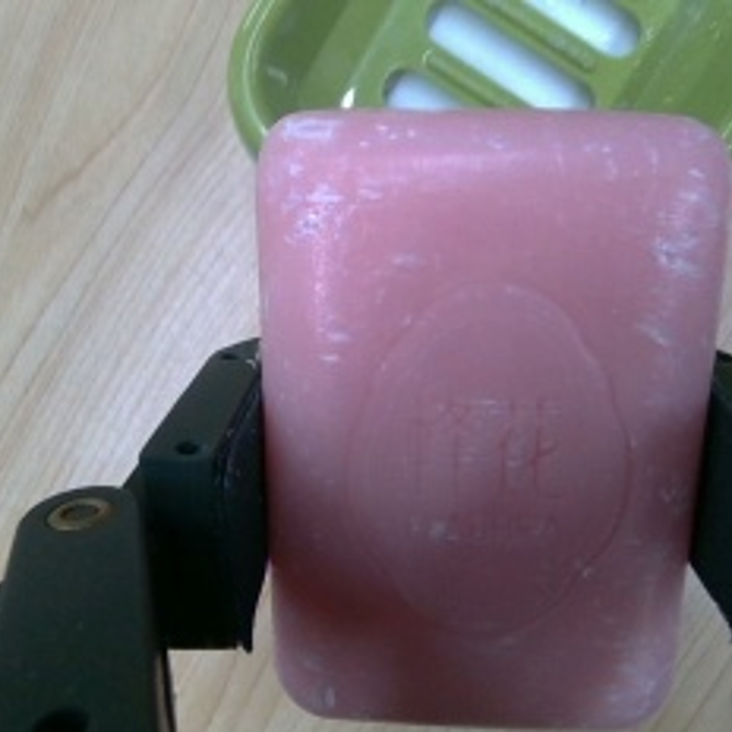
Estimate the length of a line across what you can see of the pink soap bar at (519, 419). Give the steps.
Physical size: about 4.8 cm
Edges: (266, 419), (702, 419)
Apparent size = 702 - 266 = 436 px
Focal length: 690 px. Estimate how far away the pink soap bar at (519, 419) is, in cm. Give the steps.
Distance from the camera = focal length * physical size / apparent size = 690 * 4.8 / 436 = 7.6 cm
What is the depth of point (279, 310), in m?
0.07
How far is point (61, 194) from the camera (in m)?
0.17
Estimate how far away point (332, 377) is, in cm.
7.3
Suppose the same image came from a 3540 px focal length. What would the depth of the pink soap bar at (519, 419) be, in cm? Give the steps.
Distance from the camera = focal length * physical size / apparent size = 3540 * 4.8 / 436 = 39.0 cm
